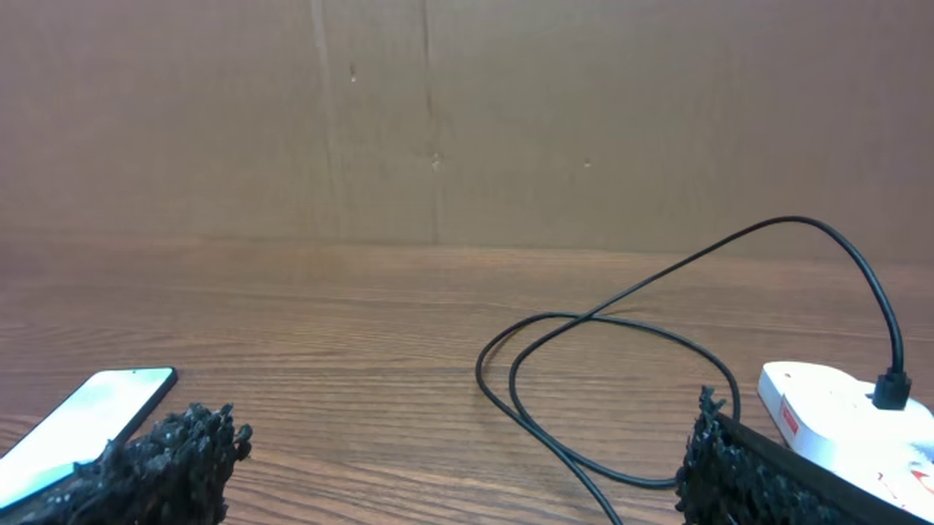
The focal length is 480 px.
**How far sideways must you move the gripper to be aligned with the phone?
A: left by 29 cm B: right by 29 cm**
A

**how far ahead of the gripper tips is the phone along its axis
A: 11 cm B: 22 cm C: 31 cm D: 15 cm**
B

